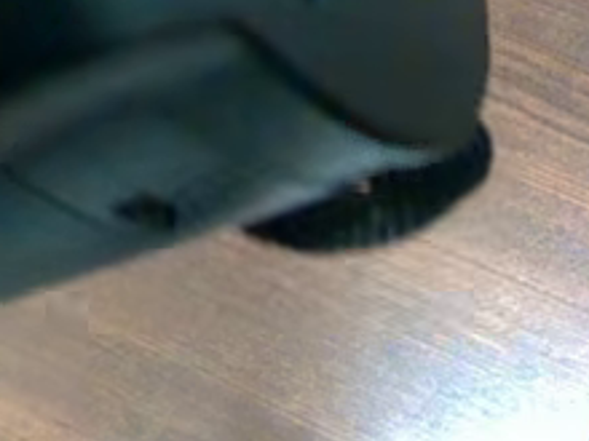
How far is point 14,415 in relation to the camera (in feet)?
1.478

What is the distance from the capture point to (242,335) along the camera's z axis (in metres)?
0.439

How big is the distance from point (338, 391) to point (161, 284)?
0.330 feet

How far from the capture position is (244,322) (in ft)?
1.438

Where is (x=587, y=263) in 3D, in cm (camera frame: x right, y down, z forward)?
(13.3, 1.8, 42.8)

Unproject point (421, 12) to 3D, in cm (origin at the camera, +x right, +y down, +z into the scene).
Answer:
(1.0, -1.7, 7.2)

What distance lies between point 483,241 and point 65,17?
0.400 metres

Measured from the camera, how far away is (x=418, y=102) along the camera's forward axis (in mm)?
67

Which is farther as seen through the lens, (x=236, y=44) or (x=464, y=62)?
(x=464, y=62)

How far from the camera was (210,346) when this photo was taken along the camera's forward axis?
0.441 m

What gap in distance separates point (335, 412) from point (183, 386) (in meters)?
0.076

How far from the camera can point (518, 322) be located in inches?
17.06

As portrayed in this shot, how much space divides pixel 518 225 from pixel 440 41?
14.30 inches

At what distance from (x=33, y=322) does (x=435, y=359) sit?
200mm

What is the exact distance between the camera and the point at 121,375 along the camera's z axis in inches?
17.53

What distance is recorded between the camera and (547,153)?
1.379 feet

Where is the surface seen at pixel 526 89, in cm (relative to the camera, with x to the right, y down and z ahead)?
(10.5, -6.1, 41.6)

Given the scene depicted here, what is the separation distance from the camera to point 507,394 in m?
0.439

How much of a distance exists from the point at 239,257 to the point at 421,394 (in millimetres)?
108
